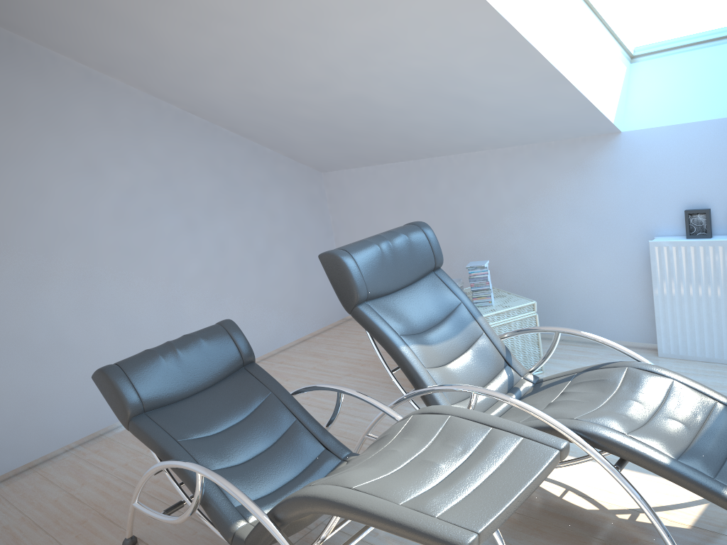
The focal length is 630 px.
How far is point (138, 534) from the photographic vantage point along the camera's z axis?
127 inches

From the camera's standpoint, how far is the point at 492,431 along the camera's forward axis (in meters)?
2.17

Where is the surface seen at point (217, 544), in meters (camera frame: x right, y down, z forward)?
(-0.70, 1.30, 3.01)

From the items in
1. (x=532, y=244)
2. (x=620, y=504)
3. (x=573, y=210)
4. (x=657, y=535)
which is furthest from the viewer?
(x=532, y=244)

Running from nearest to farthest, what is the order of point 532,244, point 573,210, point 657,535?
point 657,535 → point 573,210 → point 532,244

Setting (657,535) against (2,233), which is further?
(2,233)

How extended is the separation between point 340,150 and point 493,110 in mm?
1652

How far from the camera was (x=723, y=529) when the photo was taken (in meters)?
2.51

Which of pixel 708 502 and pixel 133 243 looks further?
pixel 133 243

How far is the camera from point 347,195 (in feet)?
19.5

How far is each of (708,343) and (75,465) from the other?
417cm

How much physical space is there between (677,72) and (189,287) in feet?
12.5

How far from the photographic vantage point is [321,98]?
14.3 ft

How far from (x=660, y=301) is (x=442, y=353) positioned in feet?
6.01

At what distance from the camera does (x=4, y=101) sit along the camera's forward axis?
409 centimetres

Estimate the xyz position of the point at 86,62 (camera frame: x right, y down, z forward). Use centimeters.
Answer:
(-193, -147, 440)

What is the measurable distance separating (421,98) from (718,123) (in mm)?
1780

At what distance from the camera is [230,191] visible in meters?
5.35

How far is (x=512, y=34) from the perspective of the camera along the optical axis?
10.4 feet

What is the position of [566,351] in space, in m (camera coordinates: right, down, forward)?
(1.48, 0.58, 4.59)

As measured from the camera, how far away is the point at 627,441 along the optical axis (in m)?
2.31

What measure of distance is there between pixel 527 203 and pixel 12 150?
358cm
